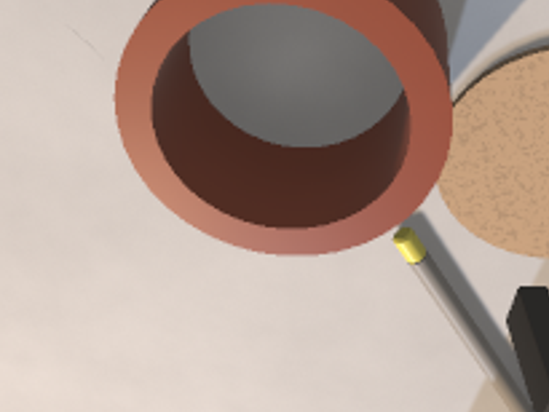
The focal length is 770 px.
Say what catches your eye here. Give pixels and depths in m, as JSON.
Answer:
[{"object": "pen", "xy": [464, 325], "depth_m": 0.315}]

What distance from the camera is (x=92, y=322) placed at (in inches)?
14.20

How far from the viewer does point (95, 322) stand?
36.1cm

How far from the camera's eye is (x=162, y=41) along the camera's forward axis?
213mm

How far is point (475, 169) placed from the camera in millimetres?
275

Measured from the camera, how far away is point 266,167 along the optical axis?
0.273 metres

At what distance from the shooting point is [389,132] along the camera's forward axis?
0.257 metres
